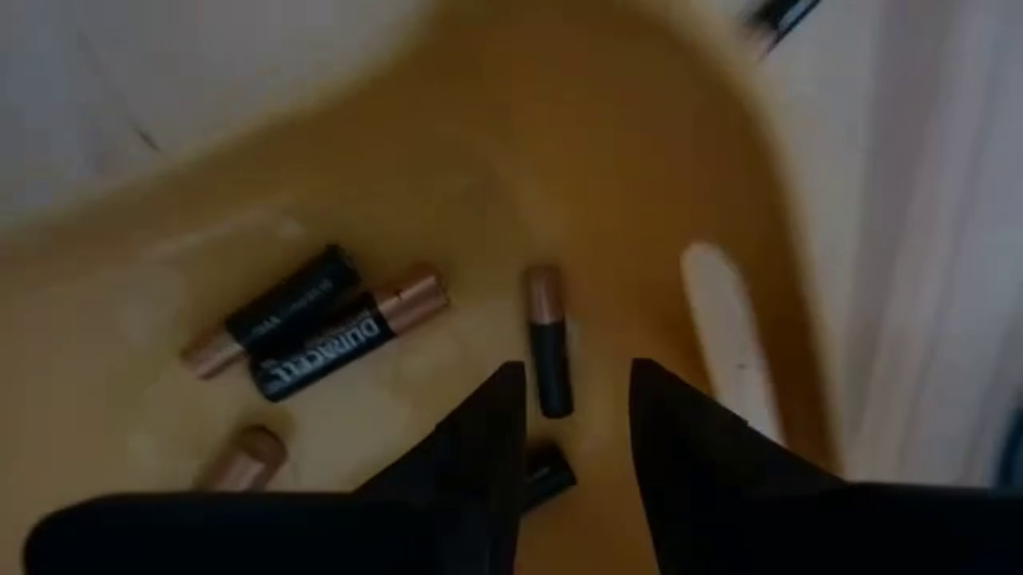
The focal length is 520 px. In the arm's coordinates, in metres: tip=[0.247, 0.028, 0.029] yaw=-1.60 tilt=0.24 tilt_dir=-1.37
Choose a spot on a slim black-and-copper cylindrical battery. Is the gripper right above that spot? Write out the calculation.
Slim black-and-copper cylindrical battery: at (549, 341)
Going straight down, the gripper lands at: (525, 323)
Offset right in the image: about 0.005 m
Offset up in the image: about -0.005 m
Image right, in the arm's axes = (cos(yaw), sin(yaw)) = (cos(-1.60), sin(-1.60)) = (-0.029, -1.000)
Image up, in the arm's axes = (-sin(yaw), cos(yaw)) = (1.000, -0.029)
Move = offset right * image right + offset up * image up = 0.005 * (-0.029, -1.000) + (-0.005) * (1.000, -0.029) = (-0.005, -0.005) m
New position = tip + move = (0.247, 0.028) + (-0.005, -0.005) = (0.242, 0.023) m
Distance to move = sqrt((-0.005)^2 + (-0.005)^2) = 0.007 m
Lined up (within 0.02 m)? 0.007 < 0.02, so yes
